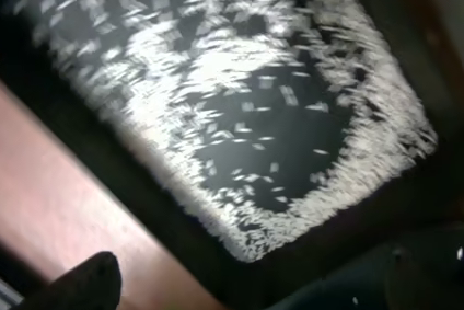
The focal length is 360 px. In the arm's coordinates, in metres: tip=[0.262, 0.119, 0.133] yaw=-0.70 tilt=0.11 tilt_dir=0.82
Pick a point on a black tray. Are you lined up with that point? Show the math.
Black tray: pixel (410, 204)
Where the gripper would land: (252, 121)
Error right in the picture ~ 0.100 m
Error up in the picture ~ -0.048 m
Picture right, in the arm's axes = (cos(yaw), sin(yaw)) = (cos(-0.70), sin(-0.70)) = (0.765, -0.644)
Picture up, in the arm's axes = (-sin(yaw), cos(yaw)) = (0.644, 0.765)
Move = error right * picture right + error up * picture up = 0.100 * (0.765, -0.644) + (-0.048) * (0.644, 0.765) = (0.046, -0.101) m
Goal = tip + move = (0.262, 0.119) + (0.046, -0.101) = (0.308, 0.018) m
Length of the move = sqrt(0.046**2 + (-0.101)**2) = 0.111 m
Lined up (within 0.02 m)? 0.111 >= 0.02, so no
